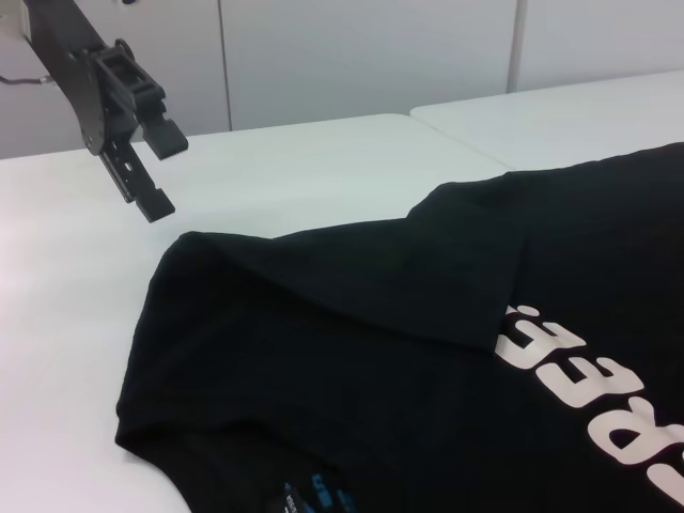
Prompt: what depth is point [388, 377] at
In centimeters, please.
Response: 35.4 cm

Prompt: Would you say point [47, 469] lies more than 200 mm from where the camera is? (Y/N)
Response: Y

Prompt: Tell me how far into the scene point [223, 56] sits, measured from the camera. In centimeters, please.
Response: 87.3 cm

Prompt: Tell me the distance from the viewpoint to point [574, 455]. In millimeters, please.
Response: 303 mm

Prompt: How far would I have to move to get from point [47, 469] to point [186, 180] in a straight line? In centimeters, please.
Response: 37.0 cm

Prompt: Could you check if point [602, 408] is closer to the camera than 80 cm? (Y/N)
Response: Y

